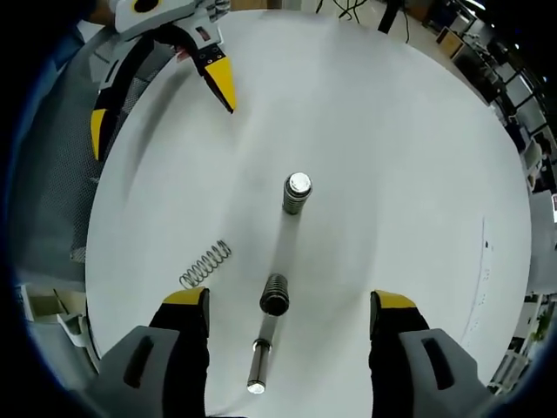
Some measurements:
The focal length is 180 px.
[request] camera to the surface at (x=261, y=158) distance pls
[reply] 0.158 m
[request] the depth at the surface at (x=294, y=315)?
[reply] 0.135 m
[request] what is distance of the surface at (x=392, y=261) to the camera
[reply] 0.146 m
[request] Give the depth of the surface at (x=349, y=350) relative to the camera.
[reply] 0.130 m
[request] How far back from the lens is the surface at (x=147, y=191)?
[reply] 0.149 m
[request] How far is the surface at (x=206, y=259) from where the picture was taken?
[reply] 0.141 m
